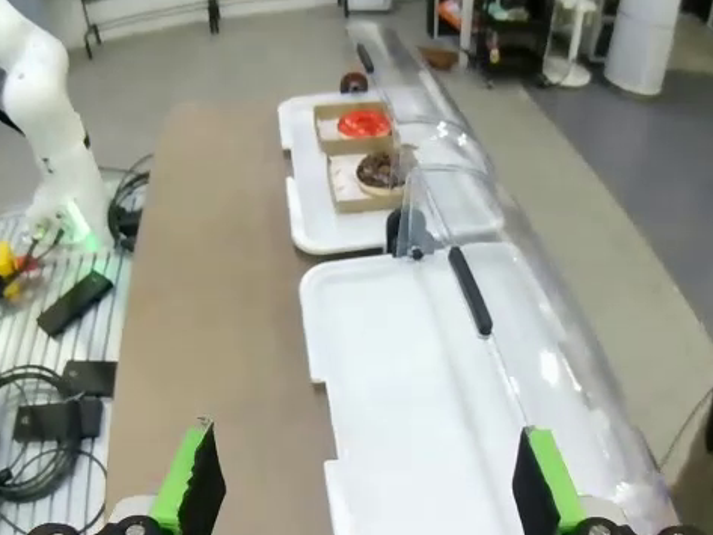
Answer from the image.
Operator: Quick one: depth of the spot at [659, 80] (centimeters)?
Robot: 292 centimeters.
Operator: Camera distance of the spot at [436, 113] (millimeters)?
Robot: 710 millimeters.
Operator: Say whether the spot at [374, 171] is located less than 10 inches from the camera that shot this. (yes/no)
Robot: No.
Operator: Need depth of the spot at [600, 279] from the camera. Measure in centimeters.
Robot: 193 centimeters.
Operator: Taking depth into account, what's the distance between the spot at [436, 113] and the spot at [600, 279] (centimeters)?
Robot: 149 centimeters.
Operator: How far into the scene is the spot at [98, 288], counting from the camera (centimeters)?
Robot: 91 centimeters.
